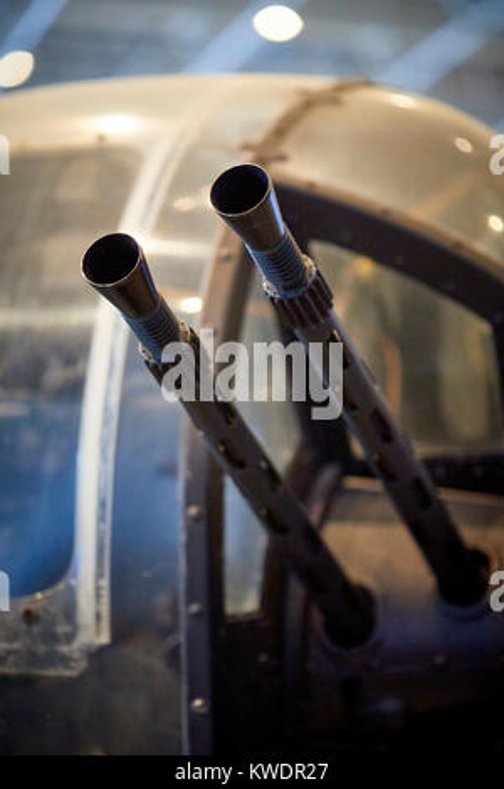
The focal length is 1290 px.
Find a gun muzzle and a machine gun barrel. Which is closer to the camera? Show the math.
Gun muzzle: pixel (261, 225), depth ≈ 110.1 cm
Machine gun barrel: pixel (360, 386), depth ≈ 128.8 cm
Compare the depths: 110.1 < 128.8
Closer: gun muzzle
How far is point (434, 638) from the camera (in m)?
1.447
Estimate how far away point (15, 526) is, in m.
1.375
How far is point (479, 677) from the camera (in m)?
1.436
